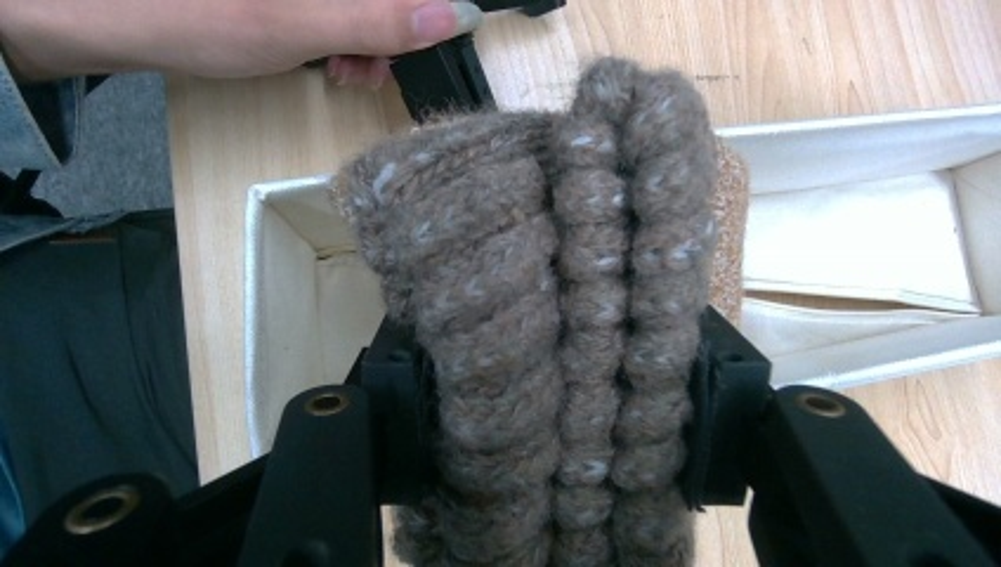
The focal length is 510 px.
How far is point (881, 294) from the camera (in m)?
0.294
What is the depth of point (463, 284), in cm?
7.4
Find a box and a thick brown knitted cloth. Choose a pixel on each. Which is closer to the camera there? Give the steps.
Box: pixel (877, 185), depth ≈ 30.8 cm
Thick brown knitted cloth: pixel (530, 216), depth ≈ 7.9 cm
Depths: 7.9 < 30.8
Closer: thick brown knitted cloth
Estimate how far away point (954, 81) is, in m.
0.337
